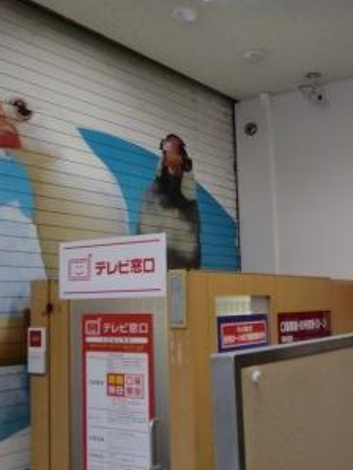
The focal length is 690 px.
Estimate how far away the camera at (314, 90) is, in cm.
442.6
